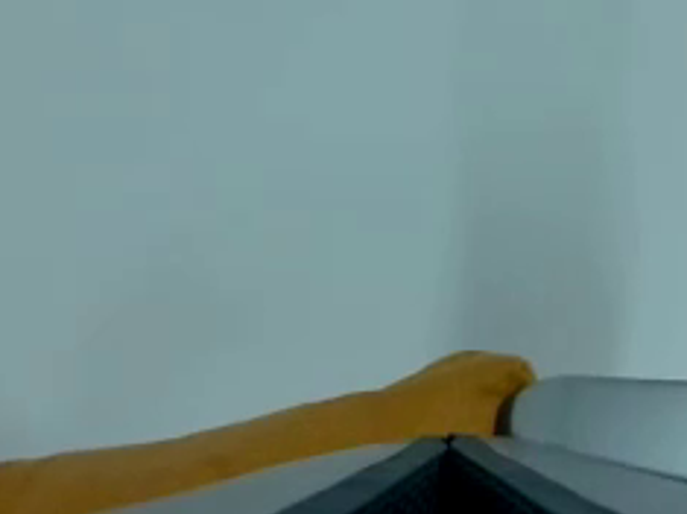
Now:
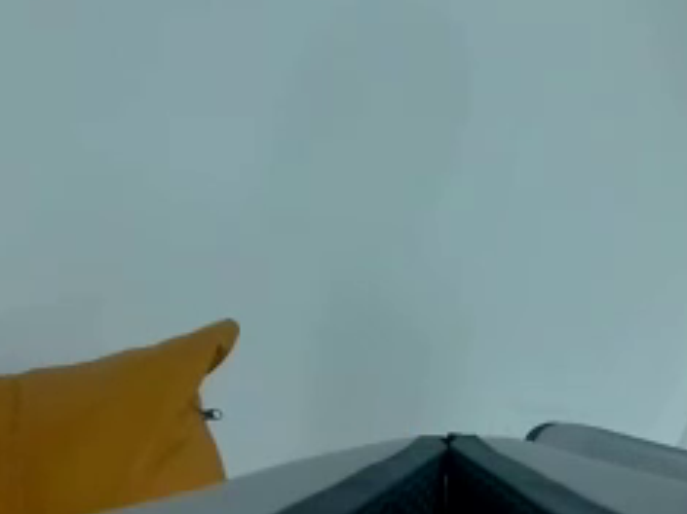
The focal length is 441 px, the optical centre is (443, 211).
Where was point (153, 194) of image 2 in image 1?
[302, 249]
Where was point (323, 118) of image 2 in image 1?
[498, 141]
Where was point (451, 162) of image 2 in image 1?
[626, 185]
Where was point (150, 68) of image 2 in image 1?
[292, 85]
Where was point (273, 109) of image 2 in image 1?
[443, 133]
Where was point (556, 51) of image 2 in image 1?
out of view
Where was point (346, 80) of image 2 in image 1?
[520, 93]
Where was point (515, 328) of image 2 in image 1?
[678, 367]
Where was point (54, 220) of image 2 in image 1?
[172, 291]
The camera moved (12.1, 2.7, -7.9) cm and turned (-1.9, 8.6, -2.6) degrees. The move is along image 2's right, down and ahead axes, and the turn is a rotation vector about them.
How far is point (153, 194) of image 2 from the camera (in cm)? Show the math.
In image 1: (302, 249)
Lens distortion: too large to triangulate
Estimated depth ~ 36.3 cm
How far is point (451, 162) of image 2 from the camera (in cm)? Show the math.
In image 1: (626, 185)
Lens distortion: too large to triangulate
Estimated depth ~ 57.4 cm
